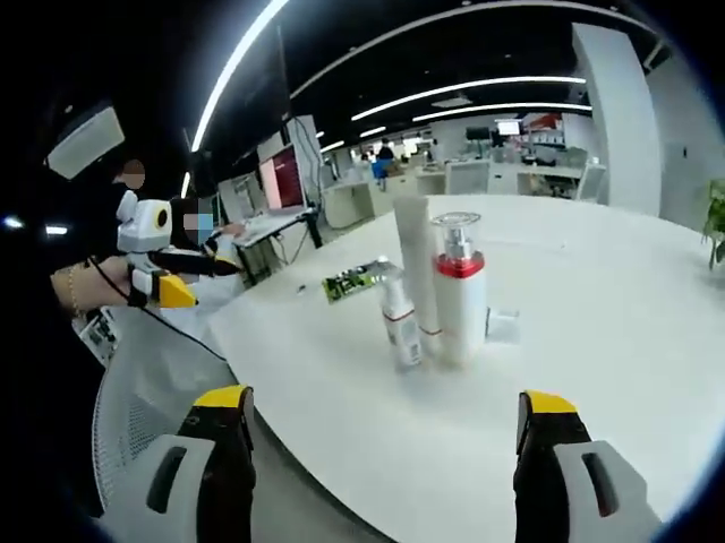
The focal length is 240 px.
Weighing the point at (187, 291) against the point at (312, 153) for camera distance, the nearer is the point at (187, 291).
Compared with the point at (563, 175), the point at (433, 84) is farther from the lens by 1.9 m.
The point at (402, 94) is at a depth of 4.0 m.
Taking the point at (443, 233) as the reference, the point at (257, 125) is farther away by 0.4 m.
